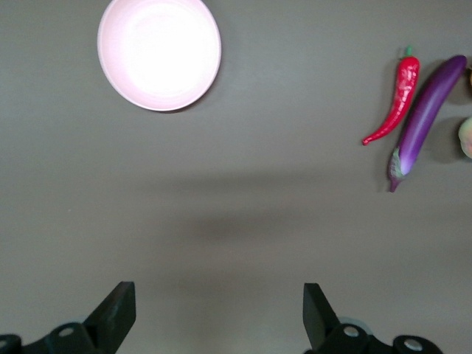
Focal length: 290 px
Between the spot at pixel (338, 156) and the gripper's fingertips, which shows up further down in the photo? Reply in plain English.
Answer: The gripper's fingertips are further down in the photo.
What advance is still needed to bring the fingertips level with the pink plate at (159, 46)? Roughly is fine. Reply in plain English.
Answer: Looks like 34 centimetres.
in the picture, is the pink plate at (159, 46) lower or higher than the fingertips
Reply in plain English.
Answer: The pink plate at (159, 46) is higher in the picture.
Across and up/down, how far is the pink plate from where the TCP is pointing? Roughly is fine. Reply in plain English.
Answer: Roughly 12 centimetres left and 26 centimetres up.
